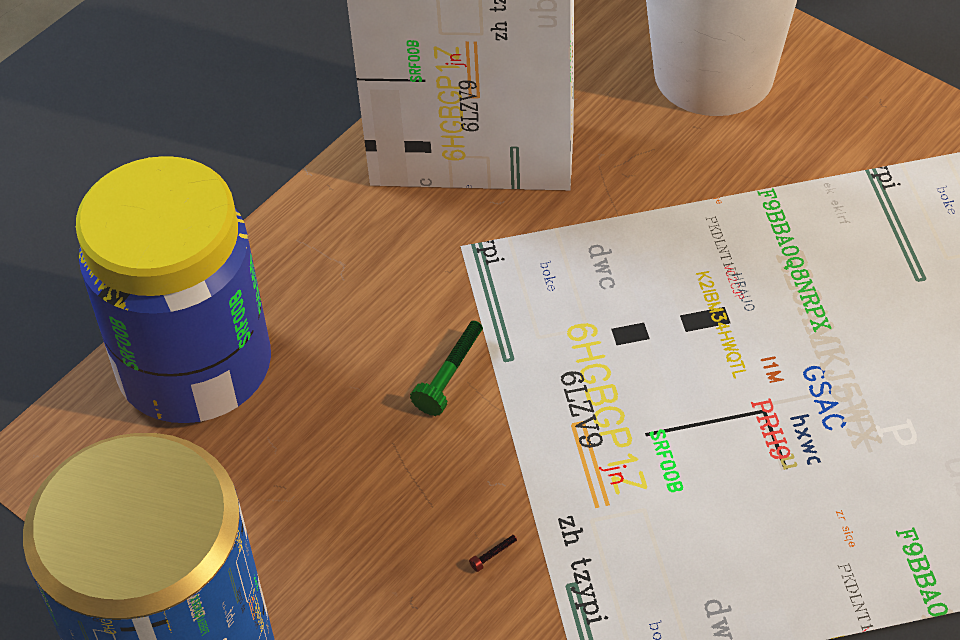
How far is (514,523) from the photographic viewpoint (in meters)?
0.71

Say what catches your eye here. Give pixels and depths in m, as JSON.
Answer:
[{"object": "bolt", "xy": [433, 392], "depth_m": 0.732}]

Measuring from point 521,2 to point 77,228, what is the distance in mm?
188

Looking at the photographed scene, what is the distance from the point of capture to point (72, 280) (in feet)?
2.60

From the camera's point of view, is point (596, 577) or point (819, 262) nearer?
point (596, 577)

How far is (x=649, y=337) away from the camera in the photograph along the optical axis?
761mm

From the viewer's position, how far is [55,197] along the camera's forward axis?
32.31 inches

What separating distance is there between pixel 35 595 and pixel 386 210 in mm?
221

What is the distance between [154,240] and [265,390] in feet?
0.33

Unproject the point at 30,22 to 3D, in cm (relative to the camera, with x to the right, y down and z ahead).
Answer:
(-50.6, -33.5, 213.5)

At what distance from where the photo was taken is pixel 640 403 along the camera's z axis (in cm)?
74.2

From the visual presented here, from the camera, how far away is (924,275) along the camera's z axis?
30.53 inches

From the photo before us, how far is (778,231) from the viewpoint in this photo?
792 millimetres

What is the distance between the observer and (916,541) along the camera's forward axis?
2.295 feet

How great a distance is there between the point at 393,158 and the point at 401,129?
0.02 m

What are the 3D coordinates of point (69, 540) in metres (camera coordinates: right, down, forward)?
(-0.124, 0.066, 0.571)

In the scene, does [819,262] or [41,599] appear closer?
[41,599]

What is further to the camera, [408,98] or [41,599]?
[408,98]
